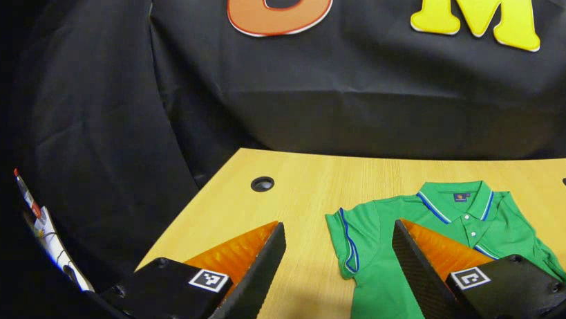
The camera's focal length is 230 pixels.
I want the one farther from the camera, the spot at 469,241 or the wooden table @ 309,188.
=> wooden table @ 309,188
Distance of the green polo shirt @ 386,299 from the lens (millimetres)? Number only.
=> 208
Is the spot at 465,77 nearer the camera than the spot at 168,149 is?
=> Yes.
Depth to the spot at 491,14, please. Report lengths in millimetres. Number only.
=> 196
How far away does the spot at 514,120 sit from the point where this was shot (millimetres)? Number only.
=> 301
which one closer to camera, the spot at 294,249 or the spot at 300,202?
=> spot at 294,249
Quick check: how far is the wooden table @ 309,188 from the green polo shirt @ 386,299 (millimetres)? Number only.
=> 291
